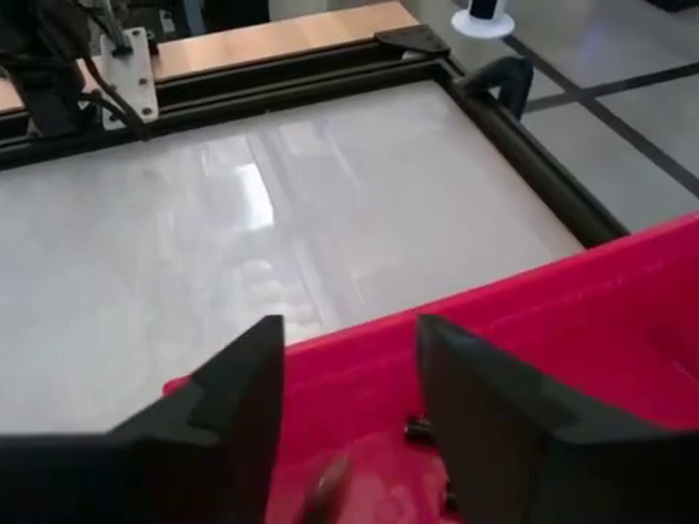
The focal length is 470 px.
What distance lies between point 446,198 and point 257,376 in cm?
33.0

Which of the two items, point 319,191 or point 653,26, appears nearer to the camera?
point 319,191

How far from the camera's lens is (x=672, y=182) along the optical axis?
1.67 m

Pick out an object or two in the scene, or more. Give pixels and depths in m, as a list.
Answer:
- blurred battery (329, 473): 0.245 m

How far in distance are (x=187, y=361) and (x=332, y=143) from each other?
0.24 m

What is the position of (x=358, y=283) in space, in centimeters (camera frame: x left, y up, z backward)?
(-0.6, -1.4, -32.8)

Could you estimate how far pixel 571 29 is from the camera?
2403 millimetres

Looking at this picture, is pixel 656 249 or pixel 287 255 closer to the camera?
pixel 656 249

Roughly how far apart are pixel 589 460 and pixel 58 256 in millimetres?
379

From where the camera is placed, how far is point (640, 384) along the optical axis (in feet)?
0.92

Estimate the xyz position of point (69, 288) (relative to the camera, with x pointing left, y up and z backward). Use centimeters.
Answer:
(20.2, -1.9, -32.1)

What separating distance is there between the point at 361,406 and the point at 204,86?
0.37 metres

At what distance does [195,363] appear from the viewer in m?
0.29

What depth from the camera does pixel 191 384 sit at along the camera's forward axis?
0.07m

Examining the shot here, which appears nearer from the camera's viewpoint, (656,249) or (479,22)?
(656,249)

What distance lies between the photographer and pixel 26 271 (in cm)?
32.9

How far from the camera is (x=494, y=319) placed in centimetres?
21.7

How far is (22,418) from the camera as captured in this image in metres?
0.26
